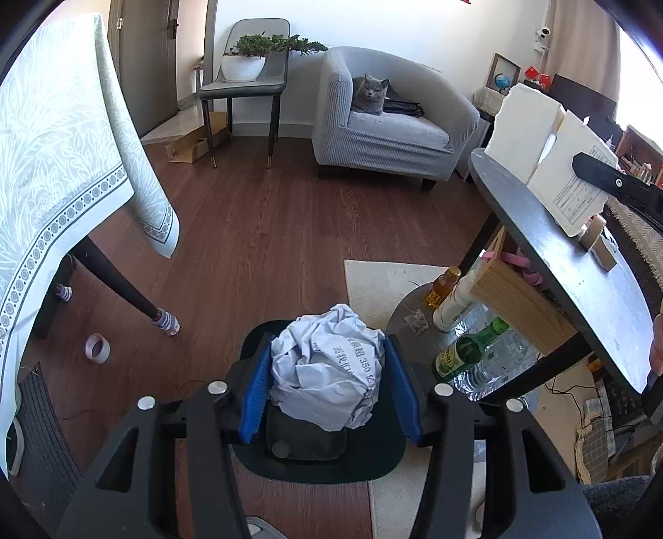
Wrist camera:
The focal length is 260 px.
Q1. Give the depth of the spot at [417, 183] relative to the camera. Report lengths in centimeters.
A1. 129.6 cm

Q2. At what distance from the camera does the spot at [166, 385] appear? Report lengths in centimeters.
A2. 48.8 cm

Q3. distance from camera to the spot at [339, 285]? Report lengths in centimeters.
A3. 76.5 cm

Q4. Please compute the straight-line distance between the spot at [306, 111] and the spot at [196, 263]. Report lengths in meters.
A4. 1.193 m

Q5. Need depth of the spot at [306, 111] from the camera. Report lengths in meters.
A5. 1.353 m

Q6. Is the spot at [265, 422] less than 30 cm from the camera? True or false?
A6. False

